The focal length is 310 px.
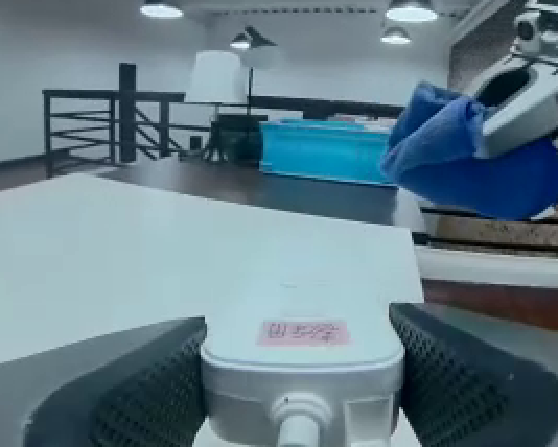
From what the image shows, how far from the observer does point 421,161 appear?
0.679ft

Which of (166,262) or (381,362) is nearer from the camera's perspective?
(381,362)

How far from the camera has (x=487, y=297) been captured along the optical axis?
1.561 m

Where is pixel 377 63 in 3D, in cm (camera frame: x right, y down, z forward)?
(148.1, -232.5, 411.7)

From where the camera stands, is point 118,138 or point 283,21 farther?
point 283,21

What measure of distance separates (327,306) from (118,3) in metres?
5.361

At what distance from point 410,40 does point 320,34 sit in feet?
4.525

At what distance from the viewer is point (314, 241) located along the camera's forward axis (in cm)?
50.0

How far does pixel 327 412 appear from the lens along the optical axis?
0.086 m

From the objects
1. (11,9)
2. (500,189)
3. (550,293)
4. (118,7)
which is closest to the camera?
(500,189)

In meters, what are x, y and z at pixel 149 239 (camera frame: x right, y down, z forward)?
(-0.196, 0.029, 0.470)

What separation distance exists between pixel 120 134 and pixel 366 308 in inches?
142.09

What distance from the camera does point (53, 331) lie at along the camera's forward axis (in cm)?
26.9

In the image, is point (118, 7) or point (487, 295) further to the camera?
point (118, 7)

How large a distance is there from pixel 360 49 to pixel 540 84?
4.740 m

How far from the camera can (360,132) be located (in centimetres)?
79.7

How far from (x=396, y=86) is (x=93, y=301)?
15.739ft

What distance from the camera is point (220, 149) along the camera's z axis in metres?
1.049

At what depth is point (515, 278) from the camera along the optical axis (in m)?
1.637

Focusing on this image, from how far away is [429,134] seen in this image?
0.638 feet

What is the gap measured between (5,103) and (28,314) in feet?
13.613

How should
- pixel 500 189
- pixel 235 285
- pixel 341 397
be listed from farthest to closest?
pixel 235 285 > pixel 500 189 > pixel 341 397

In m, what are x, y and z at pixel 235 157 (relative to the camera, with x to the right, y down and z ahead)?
(-0.151, -0.220, 1.051)
